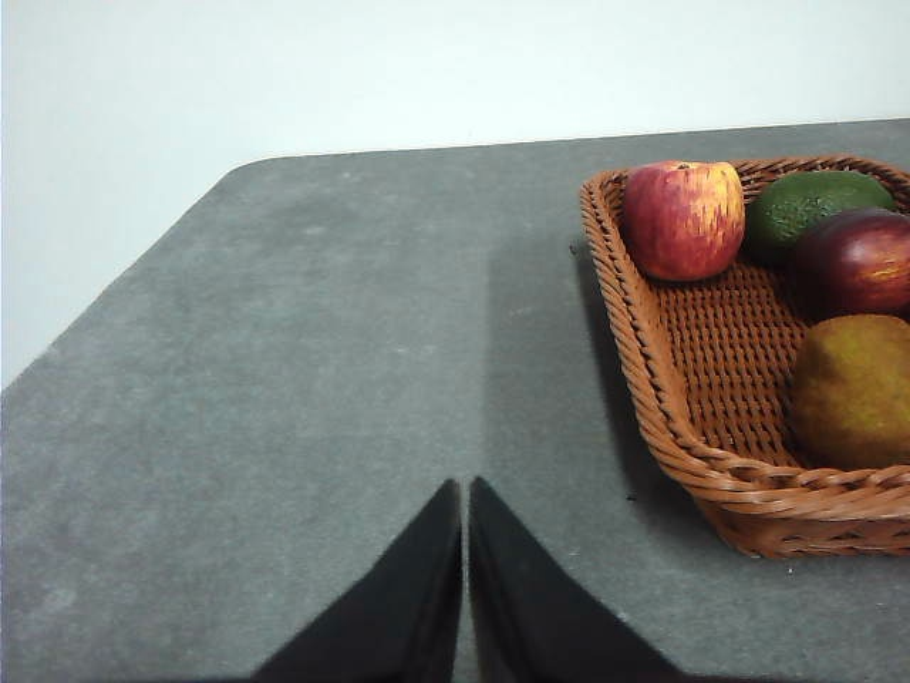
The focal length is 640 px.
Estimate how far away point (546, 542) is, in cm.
25.6
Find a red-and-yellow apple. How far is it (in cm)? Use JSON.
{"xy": [684, 207], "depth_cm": 35.9}
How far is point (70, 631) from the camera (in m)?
0.237
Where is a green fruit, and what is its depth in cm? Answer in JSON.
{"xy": [804, 198], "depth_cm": 37.3}
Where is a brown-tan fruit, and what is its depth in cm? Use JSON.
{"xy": [850, 373], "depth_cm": 24.2}
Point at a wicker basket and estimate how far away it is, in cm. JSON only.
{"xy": [708, 347], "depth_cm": 33.9}
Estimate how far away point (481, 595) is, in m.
0.104
